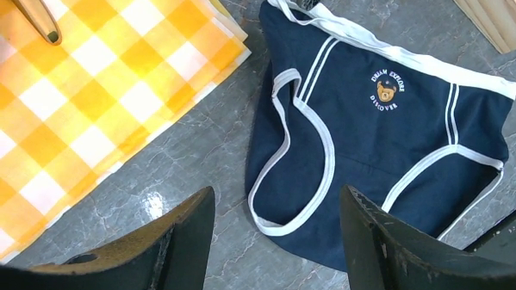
If the camera panned left, would the cloth @ (148, 44)'s distance from the centre of the view grow?
Answer:
no
Which way, right or left, should you tell someone standing in front of the camera and facing it to turn so the cloth @ (148, 44) is straight ahead?
Answer:
right
